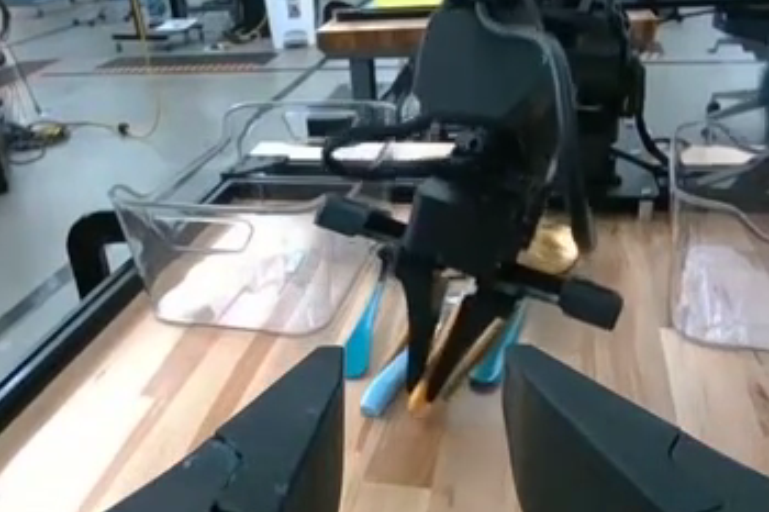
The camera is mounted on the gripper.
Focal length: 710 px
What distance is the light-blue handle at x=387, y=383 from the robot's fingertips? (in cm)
35.4 centimetres.
